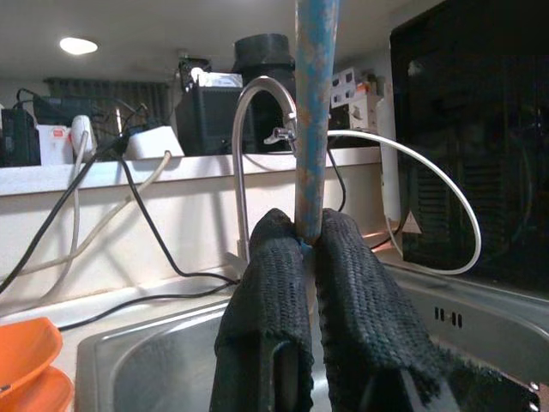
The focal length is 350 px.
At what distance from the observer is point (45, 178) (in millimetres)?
460

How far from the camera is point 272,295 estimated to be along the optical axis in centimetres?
6.4

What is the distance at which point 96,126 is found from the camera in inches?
21.88

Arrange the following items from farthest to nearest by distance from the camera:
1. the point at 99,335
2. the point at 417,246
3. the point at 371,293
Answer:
the point at 417,246 > the point at 99,335 > the point at 371,293

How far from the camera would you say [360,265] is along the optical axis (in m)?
0.070

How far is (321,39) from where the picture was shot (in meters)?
0.066

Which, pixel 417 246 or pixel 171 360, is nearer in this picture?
pixel 171 360

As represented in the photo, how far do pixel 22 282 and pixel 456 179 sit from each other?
675 mm

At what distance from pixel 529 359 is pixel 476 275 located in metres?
0.176

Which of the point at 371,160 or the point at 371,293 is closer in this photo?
the point at 371,293

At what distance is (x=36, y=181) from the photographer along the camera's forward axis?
45.5 cm

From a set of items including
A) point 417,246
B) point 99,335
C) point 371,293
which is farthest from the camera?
point 417,246

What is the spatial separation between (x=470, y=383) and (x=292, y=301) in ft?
0.109

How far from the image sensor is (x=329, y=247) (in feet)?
0.262

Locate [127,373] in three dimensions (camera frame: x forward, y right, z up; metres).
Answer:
(0.404, -0.177, -0.190)

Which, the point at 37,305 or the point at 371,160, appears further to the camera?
the point at 371,160

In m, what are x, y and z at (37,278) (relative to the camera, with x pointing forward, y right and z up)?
(0.486, -0.342, -0.094)

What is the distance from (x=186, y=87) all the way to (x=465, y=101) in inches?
21.48

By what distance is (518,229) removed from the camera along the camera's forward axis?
504 millimetres

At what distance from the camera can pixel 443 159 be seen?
581 mm

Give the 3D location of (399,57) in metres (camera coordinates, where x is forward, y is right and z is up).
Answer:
(0.619, 0.218, 0.279)

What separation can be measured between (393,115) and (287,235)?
24.38 inches

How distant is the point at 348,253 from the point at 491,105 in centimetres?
54.7
